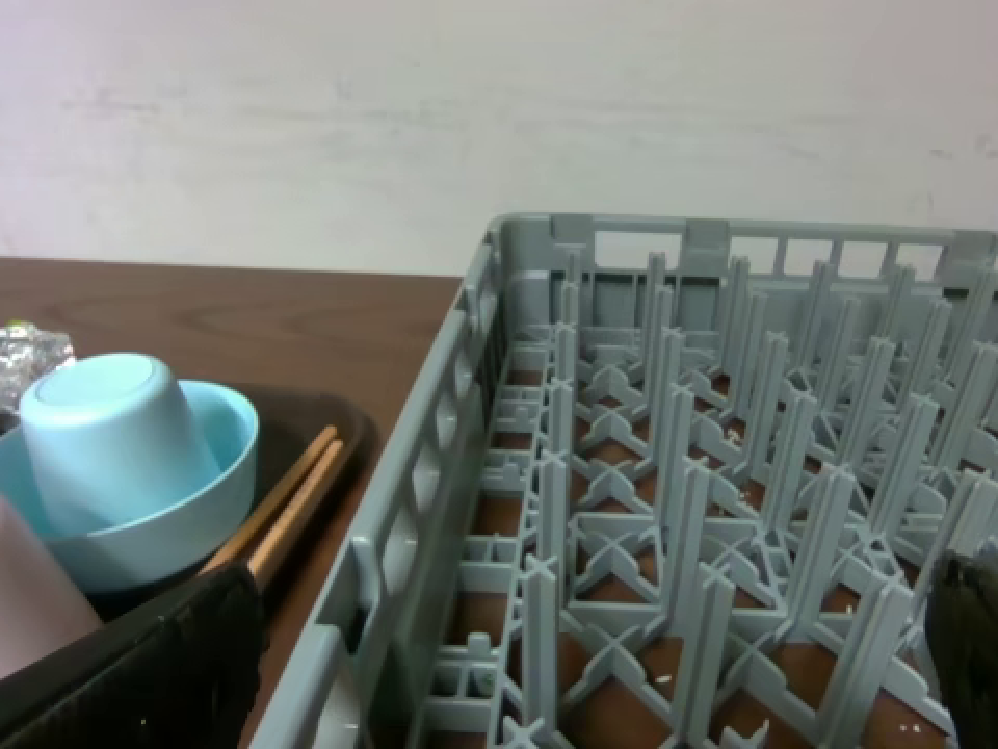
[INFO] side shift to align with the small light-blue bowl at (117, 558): Left 19.5 centimetres.
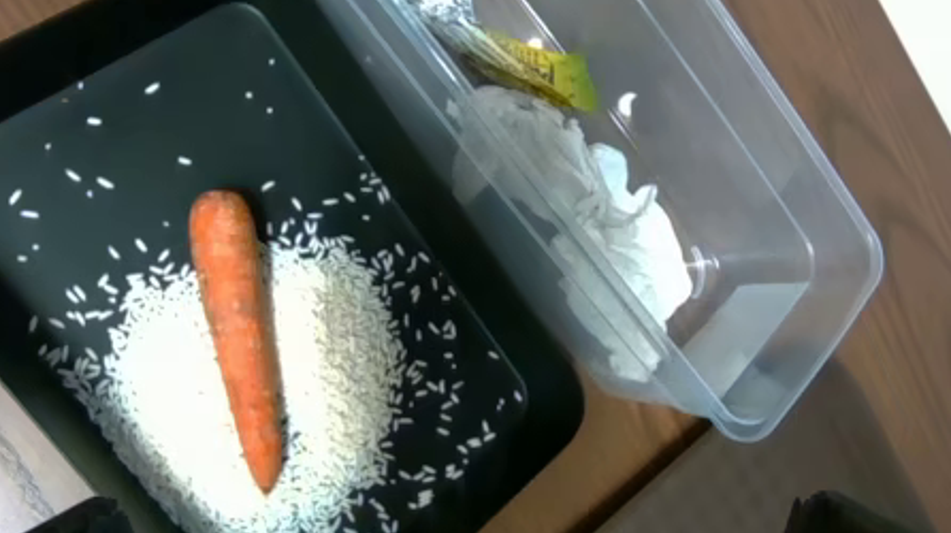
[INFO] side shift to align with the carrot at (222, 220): Left 9.7 centimetres.
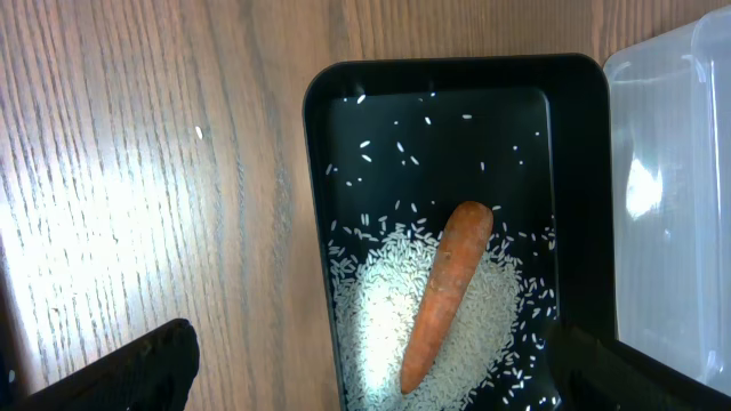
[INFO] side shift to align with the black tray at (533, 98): Right 11.6 centimetres.
